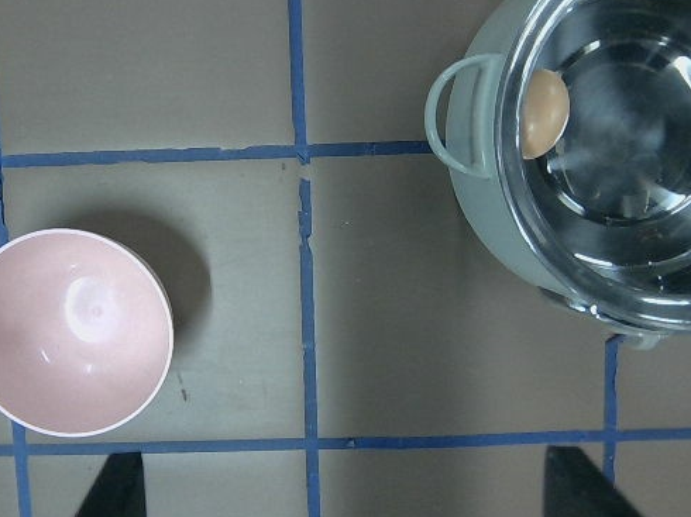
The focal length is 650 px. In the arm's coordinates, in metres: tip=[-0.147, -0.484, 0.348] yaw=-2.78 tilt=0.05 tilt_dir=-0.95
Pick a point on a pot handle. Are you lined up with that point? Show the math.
Pot handle: at (490, 61)
Spot straight below the gripper: (313, 273)
Gap right in the image ≈ 0.103 m
Gap up in the image ≈ 0.139 m
Image right, in the arm's axes = (cos(yaw), sin(yaw)) = (cos(-2.78), sin(-2.78)) = (-0.935, -0.354)
Image up, in the arm's axes = (-sin(yaw), cos(yaw)) = (0.354, -0.935)
Move = gap right × image right + gap up × image up = 0.103 × (-0.935, -0.354) + 0.139 × (0.354, -0.935) = (-0.047, -0.166) m
Target = tip + move = (-0.147, -0.484) + (-0.047, -0.166) = (-0.194, -0.650) m
Length of the move = √((-0.047)² + (-0.166)²) = 0.173 m
Lined up (within 0.02 m)? 0.173 ≥ 0.02, so no
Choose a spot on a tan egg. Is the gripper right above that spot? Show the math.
Tan egg: at (546, 103)
Spot straight below the gripper: (313, 273)
Gap right in the image ≈ 0.152 m
Gap up in the image ≈ 0.120 m
Image right, in the arm's axes = (cos(yaw), sin(yaw)) = (cos(-2.78), sin(-2.78)) = (-0.935, -0.354)
Image up, in the arm's axes = (-sin(yaw), cos(yaw)) = (0.354, -0.935)
Move = gap right × image right + gap up × image up = 0.152 × (-0.935, -0.354) + 0.120 × (0.354, -0.935) = (-0.100, -0.166) m
Target = tip + move = (-0.147, -0.484) + (-0.100, -0.166) = (-0.247, -0.650) m
Length of the move = √((-0.100)² + (-0.166)²) = 0.194 m
Lined up (within 0.02 m)? 0.194 ≥ 0.02, so no
